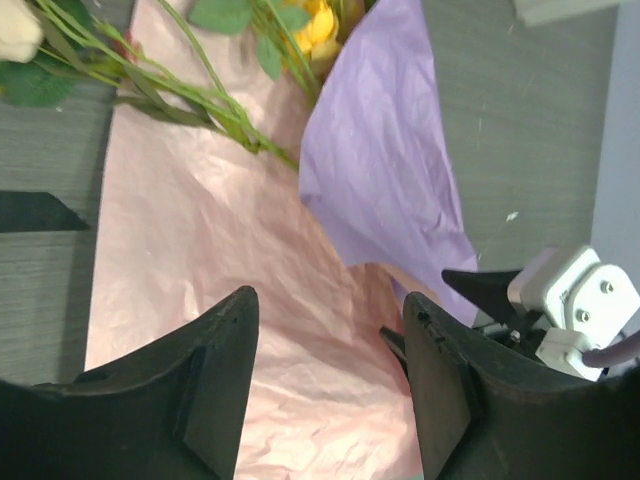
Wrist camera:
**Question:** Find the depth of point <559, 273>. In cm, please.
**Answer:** 19.4

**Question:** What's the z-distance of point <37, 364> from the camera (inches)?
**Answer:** 11.3

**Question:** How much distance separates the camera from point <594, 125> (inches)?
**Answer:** 28.5

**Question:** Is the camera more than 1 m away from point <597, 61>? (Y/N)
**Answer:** N

